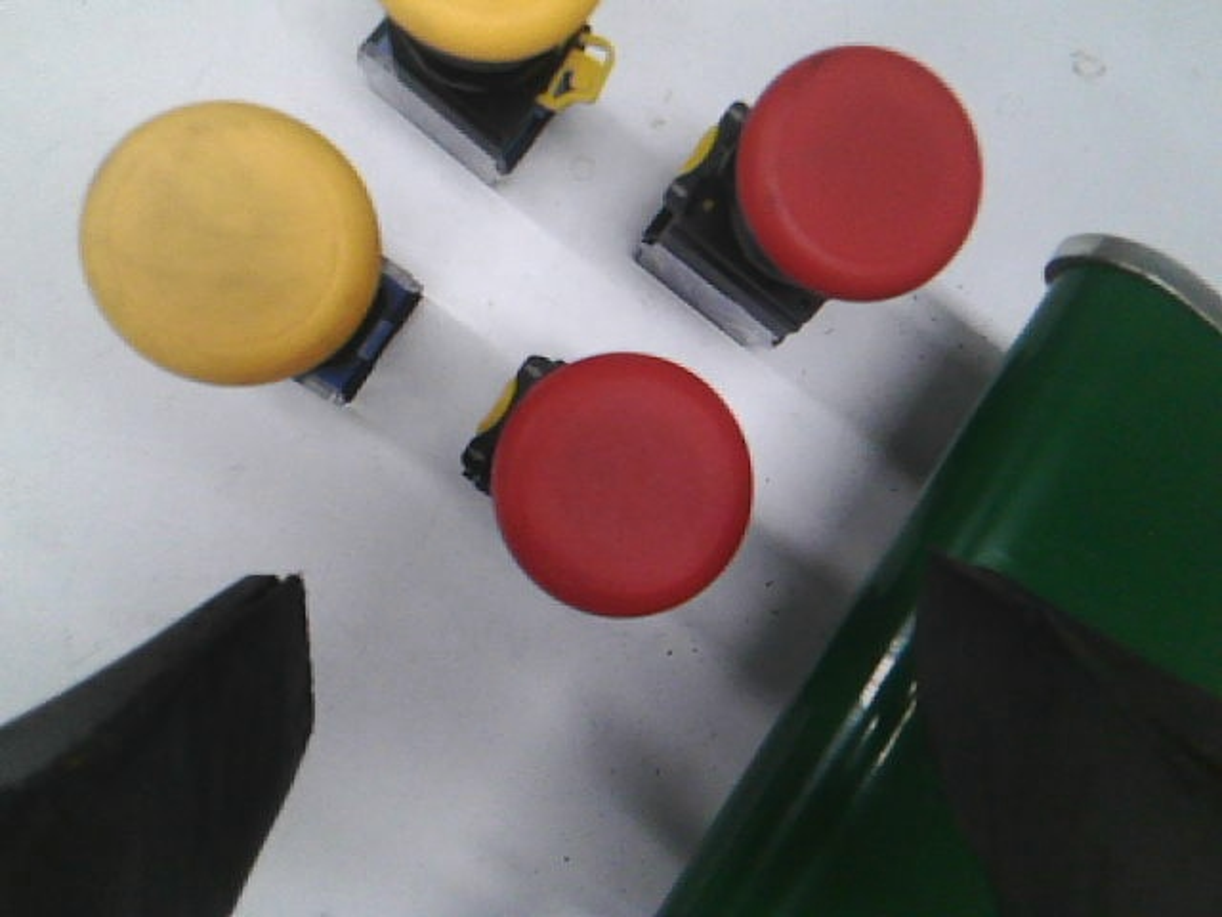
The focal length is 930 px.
Width of the red button near (621,467) please. Use m. Format: JSON
Answer: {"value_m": 0.037}
From this vantage point, how far off is the yellow button near (231,253), in m? Format: JSON
Answer: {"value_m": 0.124}
How far apart, point to point, are the yellow button near (231,253) and the red button near (621,467), in m? Format: JSON
Answer: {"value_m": 0.059}
What is the distance between the camera and the red button near (621,467), in m? Format: JSON
Answer: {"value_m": 0.132}
